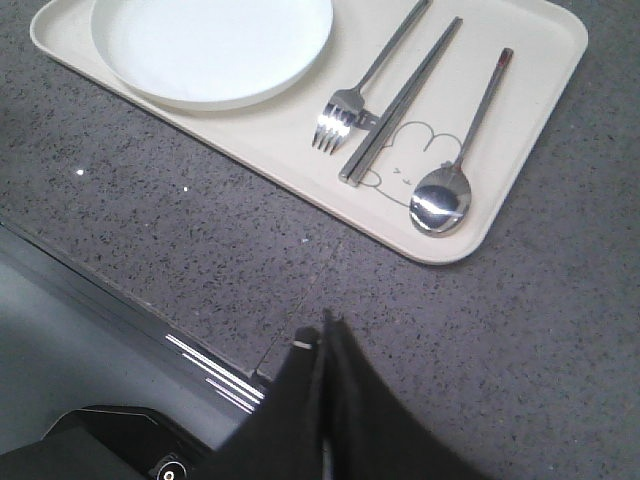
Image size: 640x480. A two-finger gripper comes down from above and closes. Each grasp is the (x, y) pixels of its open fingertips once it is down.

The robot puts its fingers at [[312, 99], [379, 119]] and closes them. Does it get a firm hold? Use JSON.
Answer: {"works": true}

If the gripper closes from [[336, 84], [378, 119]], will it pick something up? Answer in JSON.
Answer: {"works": true}

